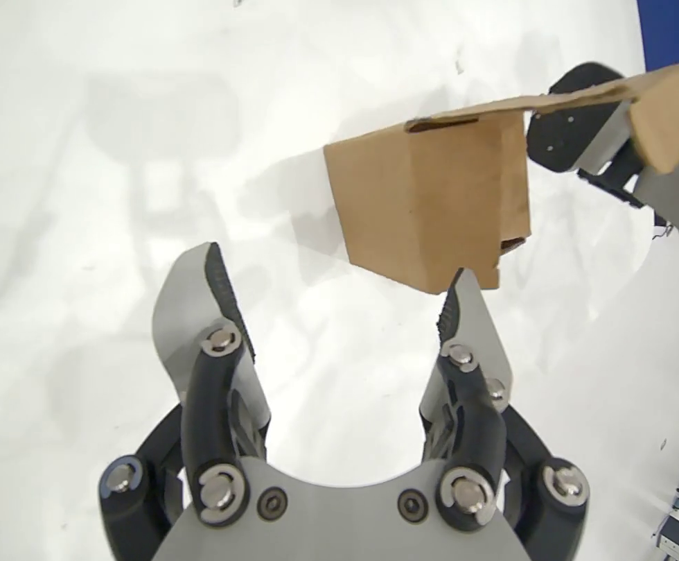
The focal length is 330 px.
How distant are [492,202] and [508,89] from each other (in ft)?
0.654

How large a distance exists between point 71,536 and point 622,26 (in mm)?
660

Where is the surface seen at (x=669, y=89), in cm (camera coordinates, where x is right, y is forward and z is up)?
(8.7, 7.9, 5.0)

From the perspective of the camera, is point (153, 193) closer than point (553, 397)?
Yes

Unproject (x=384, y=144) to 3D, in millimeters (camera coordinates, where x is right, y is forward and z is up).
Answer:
(21, 153, 63)

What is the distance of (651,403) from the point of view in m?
2.872

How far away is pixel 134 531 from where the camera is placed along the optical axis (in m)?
0.066

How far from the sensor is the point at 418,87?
23.0 cm

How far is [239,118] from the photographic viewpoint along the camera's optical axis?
18.2 cm

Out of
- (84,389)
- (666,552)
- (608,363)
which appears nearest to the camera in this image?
(84,389)

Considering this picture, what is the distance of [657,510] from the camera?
12.337 ft

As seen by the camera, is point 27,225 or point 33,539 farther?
point 33,539

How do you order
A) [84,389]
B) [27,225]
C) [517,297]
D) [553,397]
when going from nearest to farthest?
[27,225] < [84,389] < [517,297] < [553,397]

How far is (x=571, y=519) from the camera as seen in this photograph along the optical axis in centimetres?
6.6

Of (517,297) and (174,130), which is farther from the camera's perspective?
(517,297)

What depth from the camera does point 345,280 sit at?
0.781ft

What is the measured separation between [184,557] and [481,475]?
54 mm

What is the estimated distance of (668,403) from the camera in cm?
313.5

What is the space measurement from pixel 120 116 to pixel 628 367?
3318 millimetres

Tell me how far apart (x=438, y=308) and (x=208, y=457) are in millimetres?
250

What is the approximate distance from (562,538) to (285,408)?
19.8 centimetres

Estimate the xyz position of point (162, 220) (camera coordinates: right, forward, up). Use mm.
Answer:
(-95, 176, 32)

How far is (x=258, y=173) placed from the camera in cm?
19.4
